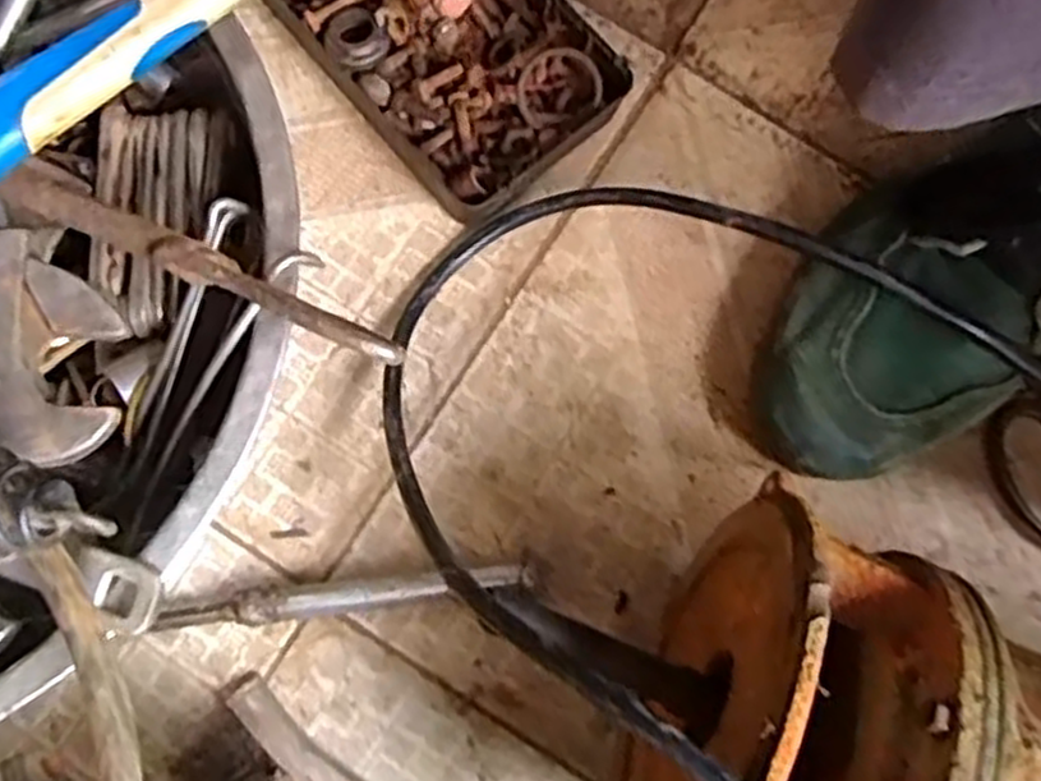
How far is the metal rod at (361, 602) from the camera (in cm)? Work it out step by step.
Edge pixels: (153, 619), (531, 575)
Physical span ≈ 15.7 cm
Span in pixels = sqrt((531 - 153)^2 + (619 - 575)^2) = 381 px
Focal length ≈ 950 px
Distance from the camera = focal length * physical span / span in pixels = 950 * 15.7 / 381 = 39.1 cm
